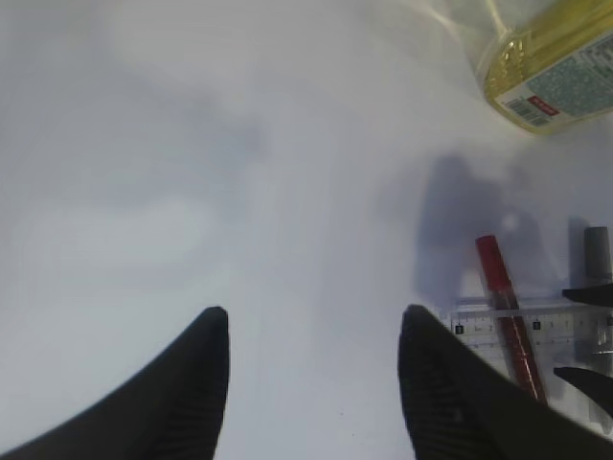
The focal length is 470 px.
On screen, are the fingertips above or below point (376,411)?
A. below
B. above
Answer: B. above
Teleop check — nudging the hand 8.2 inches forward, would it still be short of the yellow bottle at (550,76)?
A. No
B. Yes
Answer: A. No
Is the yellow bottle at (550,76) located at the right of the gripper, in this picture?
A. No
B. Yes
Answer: B. Yes
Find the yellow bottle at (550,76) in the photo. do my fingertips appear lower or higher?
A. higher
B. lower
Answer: B. lower
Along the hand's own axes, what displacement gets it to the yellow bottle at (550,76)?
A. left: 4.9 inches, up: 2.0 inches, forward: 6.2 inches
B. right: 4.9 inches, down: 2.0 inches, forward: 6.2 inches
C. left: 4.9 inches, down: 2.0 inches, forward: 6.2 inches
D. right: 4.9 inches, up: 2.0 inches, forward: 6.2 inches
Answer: D. right: 4.9 inches, up: 2.0 inches, forward: 6.2 inches
